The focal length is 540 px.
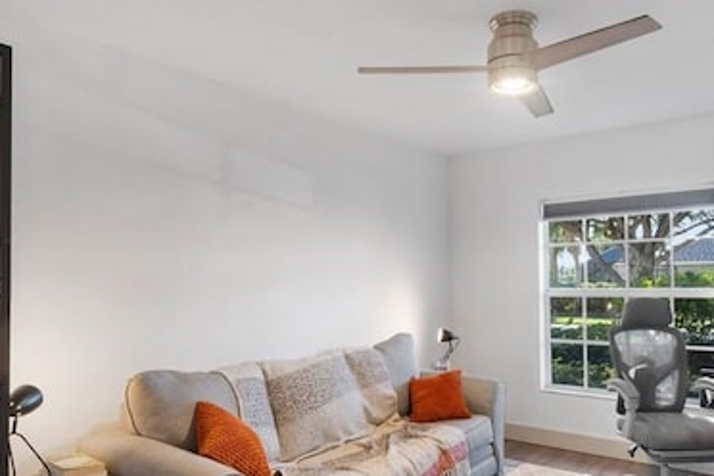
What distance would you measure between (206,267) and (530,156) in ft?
9.25

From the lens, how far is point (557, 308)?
4413 mm

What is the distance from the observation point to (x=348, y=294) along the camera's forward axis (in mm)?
4026

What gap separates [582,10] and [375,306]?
8.45 ft

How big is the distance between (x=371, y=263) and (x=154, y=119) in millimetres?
1843

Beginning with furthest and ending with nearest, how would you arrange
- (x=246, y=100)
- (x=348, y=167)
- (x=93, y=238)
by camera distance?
(x=348, y=167) > (x=246, y=100) > (x=93, y=238)

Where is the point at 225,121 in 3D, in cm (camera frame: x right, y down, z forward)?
(-74, -66, 338)

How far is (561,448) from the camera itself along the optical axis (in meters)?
4.12

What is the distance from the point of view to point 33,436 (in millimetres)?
2501

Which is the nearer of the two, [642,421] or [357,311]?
[642,421]

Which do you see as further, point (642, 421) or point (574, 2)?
point (642, 421)

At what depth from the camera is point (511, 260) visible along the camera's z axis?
181 inches

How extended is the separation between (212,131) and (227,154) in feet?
0.49

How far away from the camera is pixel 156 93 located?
3093mm

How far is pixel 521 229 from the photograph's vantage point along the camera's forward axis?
4.57 metres

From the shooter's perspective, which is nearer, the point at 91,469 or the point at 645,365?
the point at 91,469

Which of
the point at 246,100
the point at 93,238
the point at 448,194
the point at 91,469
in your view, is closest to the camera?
the point at 91,469

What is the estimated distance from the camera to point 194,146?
3225mm

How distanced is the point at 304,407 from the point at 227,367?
0.49 metres

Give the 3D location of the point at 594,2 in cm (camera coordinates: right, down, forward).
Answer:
(99, -96, 224)

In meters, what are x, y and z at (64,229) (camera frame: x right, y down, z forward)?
(-1.32, -0.02, 2.69)

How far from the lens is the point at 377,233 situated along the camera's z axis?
4.31 m

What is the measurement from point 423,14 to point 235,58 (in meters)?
1.07
